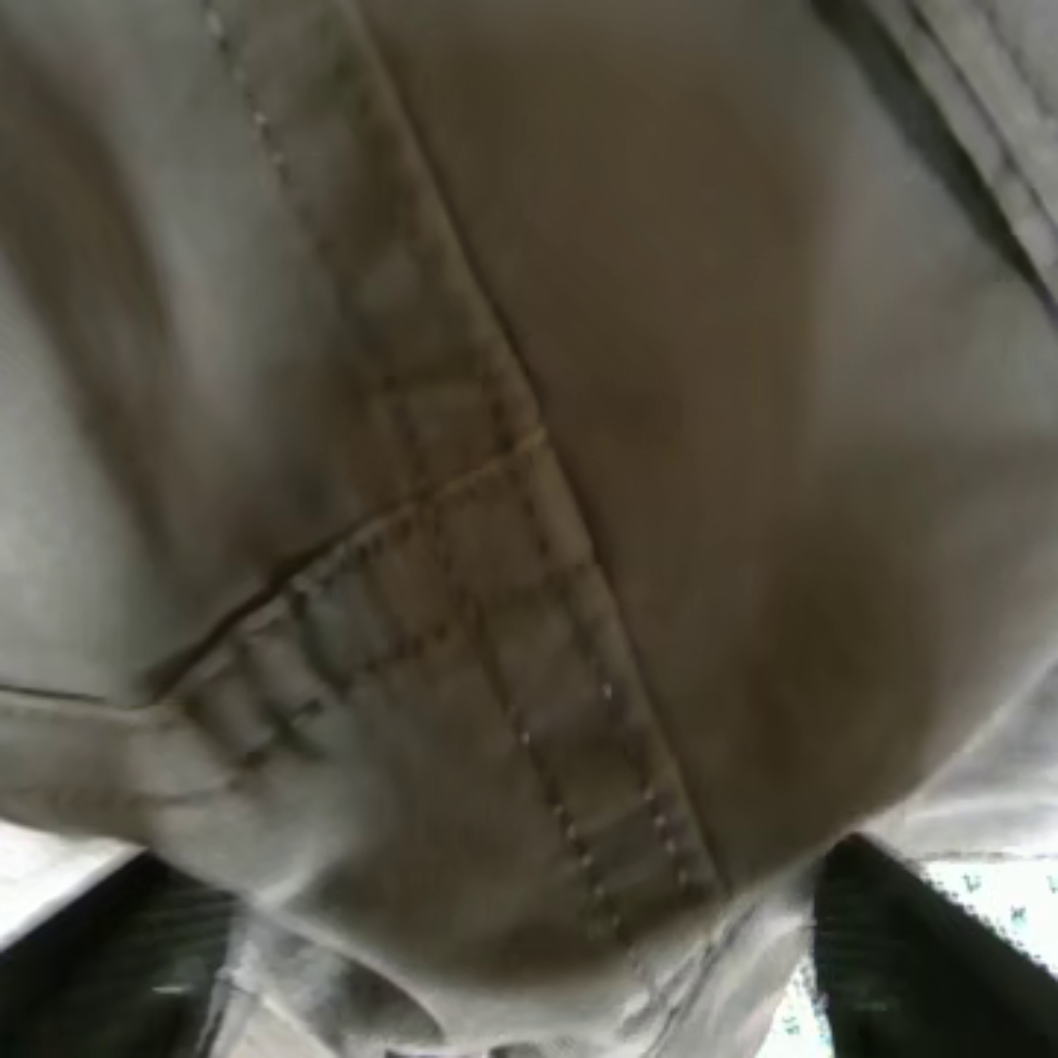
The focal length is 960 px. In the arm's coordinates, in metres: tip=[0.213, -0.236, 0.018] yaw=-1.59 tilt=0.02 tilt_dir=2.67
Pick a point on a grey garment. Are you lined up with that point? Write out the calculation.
Grey garment: at (374, 456)
Where the gripper would land: (523, 868)
Gap right in the image ≈ -0.012 m
Gap up in the image ≈ 0.044 m
Image right, in the arm's axes = (cos(yaw), sin(yaw)) = (cos(-1.59), sin(-1.59)) = (-0.019, -1.000)
Image up, in the arm's axes = (-sin(yaw), cos(yaw)) = (1.000, -0.019)
Move = gap right × image right + gap up × image up = -0.012 × (-0.019, -1.000) + 0.044 × (1.000, -0.019) = (0.044, 0.011) m
Goal = tip + move = (0.213, -0.236) + (0.044, 0.011) = (0.257, -0.225) m
Distance to move = √(0.044² + 0.011²) = 0.045 m
Lined up (within 0.02 m)? 0.045 ≥ 0.02, so no
